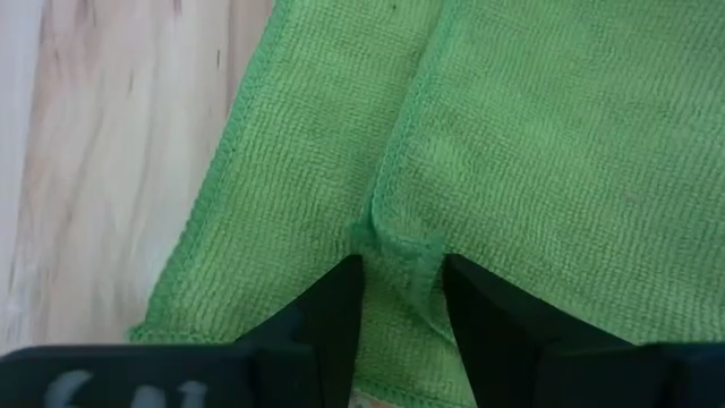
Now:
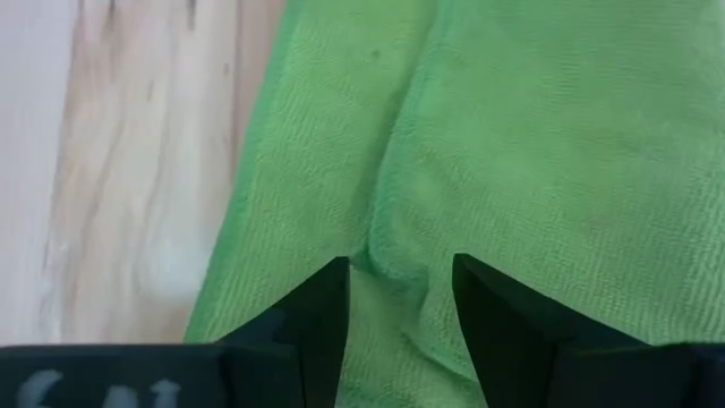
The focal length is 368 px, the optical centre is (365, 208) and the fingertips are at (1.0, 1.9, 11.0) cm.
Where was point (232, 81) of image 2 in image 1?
[225, 66]
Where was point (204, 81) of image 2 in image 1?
[193, 67]
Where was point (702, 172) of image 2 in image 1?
out of view
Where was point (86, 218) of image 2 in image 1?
[60, 228]
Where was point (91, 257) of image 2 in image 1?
[66, 274]
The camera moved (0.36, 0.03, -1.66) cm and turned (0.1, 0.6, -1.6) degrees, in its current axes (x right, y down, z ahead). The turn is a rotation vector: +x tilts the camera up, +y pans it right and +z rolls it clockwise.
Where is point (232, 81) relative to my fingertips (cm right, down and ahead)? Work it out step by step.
In image 1: (225, 66)
Lens distortion: small
Corrected for the turn = (225, 66) rotated by (-0.1, -0.6, 1.6) degrees = (225, 62)
Disparity in y = 62 - 81 = -19 px
Pixels from centre = 62 - 208 = -146 px
Depth = (focal length × move down - pixels from centre × move ahead) / disparity = (368 × 0.03 - (-146) × (-1.66)) / (-19) = (11.04 - 242.36) / (-19) = -231.32 / (-19) = 12.2 cm
Right of the camera = (x - centre x) × depth / focal length = (232 - 365) × 12.2 / 368 = -4.4 cm
Down from the camera = (y - centre y) × depth / focal length = (81 - 208) × 12.2 / 368 = -4.2 cm
Offset = (right, down, depth) - fingertips = (-4.4, -4.2, 12.2) - (1.0, 1.9, 11.0) = (-5.4, -6.1, 1.2) cm
Would the fingertips close on that exact spot? no
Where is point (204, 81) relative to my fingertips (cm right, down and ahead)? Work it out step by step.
In image 1: (193, 67)
Lens distortion: small
Corrected for the turn = (193, 67) rotated by (-0.1, -0.6, 1.6) degrees = (192, 62)
Disparity in y = 62 - 81 = -19 px
Pixels from centre = 62 - 208 = -146 px
Depth = (focal length × move down - pixels from centre × move ahead) / disparity = (368 × 0.03 - (-146) × (-1.66)) / (-19) = (11.04 - 242.36) / (-19) = -231.32 / (-19) = 12.2 cm
Right of the camera = (x - centre x) × depth / focal length = (204 - 365) × 12.2 / 368 = -5.3 cm
Down from the camera = (y - centre y) × depth / focal length = (81 - 208) × 12.2 / 368 = -4.2 cm
Offset = (right, down, depth) - fingertips = (-5.3, -4.2, 12.2) - (1.0, 1.9, 11.0) = (-6.3, -6.1, 1.2) cm
Would the fingertips close on that exact spot? no
